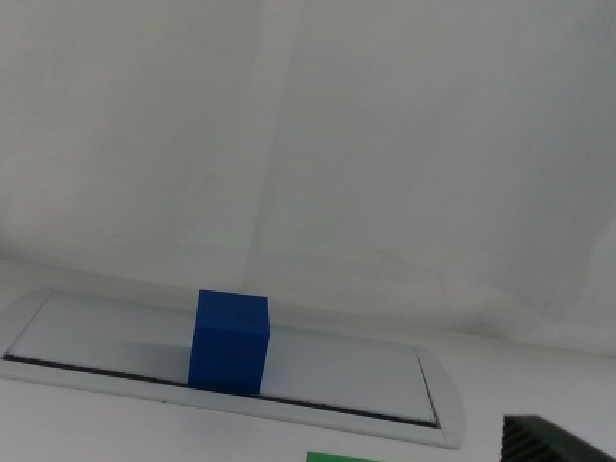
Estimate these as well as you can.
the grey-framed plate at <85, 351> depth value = 17 in
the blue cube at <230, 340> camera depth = 16 in
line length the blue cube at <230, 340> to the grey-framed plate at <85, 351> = 4 in
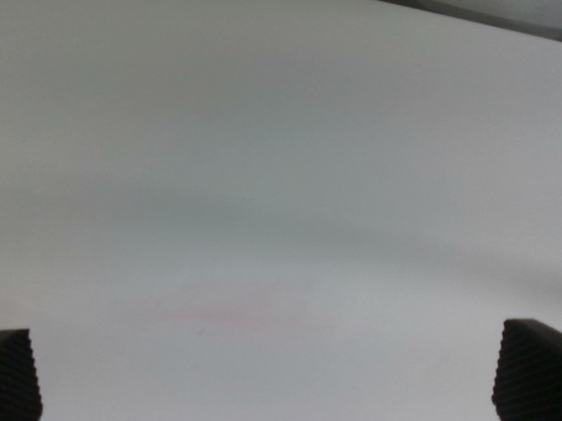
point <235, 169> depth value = 15 in
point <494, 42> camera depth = 17 in
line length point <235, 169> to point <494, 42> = 9 in
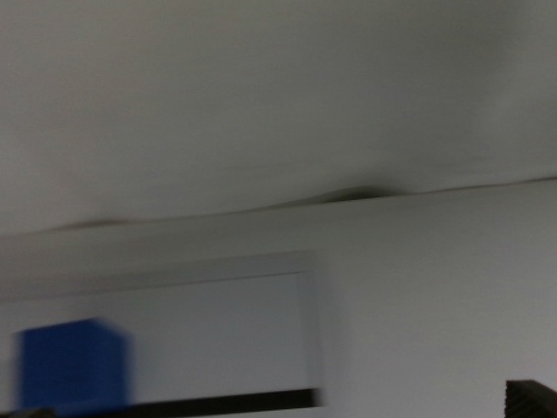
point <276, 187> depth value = 15 in
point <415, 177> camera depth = 15 in
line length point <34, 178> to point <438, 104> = 10 in
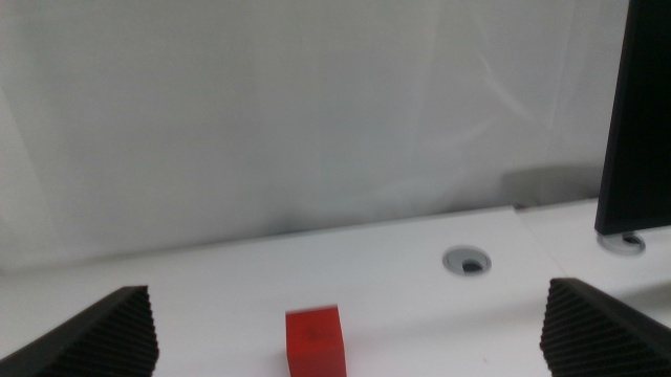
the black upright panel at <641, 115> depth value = 16 in
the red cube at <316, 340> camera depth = 16 in
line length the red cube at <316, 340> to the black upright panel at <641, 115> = 13 in
